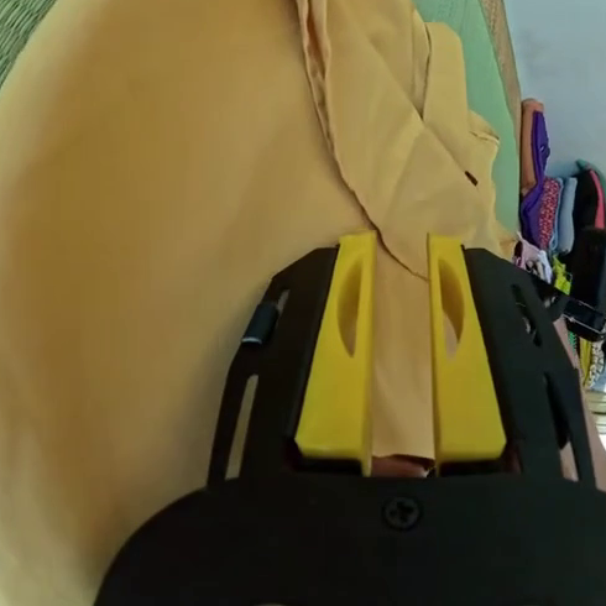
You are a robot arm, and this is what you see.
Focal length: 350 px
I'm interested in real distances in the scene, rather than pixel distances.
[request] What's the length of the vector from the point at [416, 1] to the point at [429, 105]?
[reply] 17cm
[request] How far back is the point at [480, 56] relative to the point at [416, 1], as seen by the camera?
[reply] 23cm
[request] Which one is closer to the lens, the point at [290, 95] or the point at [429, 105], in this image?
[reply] the point at [290, 95]
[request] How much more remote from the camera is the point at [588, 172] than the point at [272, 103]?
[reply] 119cm
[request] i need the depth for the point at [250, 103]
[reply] 15cm
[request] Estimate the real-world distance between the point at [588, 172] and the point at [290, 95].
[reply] 200cm
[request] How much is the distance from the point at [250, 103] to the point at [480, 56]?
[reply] 64cm
